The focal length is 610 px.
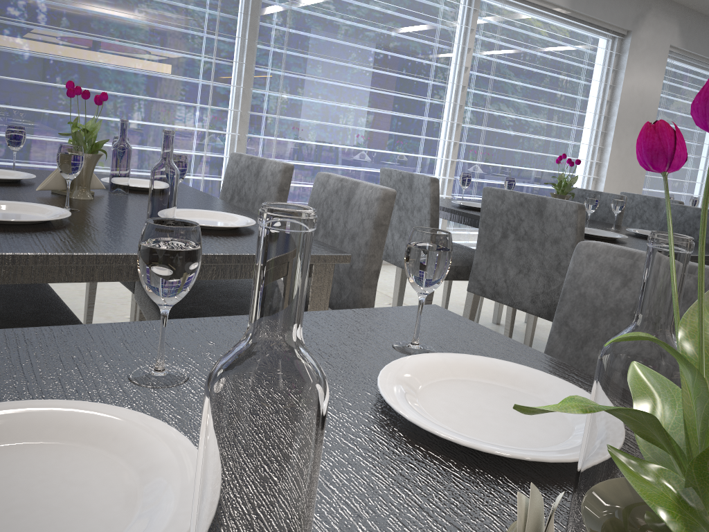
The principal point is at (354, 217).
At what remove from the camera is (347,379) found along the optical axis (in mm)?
591

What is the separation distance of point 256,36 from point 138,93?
77 cm

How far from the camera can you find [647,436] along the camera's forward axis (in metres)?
0.22

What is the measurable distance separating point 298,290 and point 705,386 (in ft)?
0.47

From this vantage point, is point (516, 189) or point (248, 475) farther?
point (516, 189)

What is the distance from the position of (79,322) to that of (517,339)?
2275mm

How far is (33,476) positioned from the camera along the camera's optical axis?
37cm

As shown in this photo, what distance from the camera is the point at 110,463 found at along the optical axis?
396 millimetres

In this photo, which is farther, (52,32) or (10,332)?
(52,32)

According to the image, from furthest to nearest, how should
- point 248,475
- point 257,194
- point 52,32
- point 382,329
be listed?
1. point 52,32
2. point 257,194
3. point 382,329
4. point 248,475

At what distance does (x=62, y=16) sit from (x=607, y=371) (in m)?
3.45

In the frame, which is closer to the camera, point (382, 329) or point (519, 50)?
point (382, 329)

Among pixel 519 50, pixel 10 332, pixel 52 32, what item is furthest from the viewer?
pixel 519 50

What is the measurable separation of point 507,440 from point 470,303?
1689mm

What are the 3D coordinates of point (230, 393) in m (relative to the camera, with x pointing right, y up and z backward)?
(-0.05, -0.07, -0.23)

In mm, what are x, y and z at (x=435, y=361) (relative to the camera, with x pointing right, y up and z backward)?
(83, -149, -633)

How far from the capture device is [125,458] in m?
0.40

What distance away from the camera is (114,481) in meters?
0.38

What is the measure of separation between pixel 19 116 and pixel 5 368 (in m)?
3.04

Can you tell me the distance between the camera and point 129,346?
0.60 metres

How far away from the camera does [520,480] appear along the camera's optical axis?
45cm

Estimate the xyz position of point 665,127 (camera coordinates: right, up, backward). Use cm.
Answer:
(13, 4, -25)

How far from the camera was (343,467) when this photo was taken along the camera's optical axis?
431mm
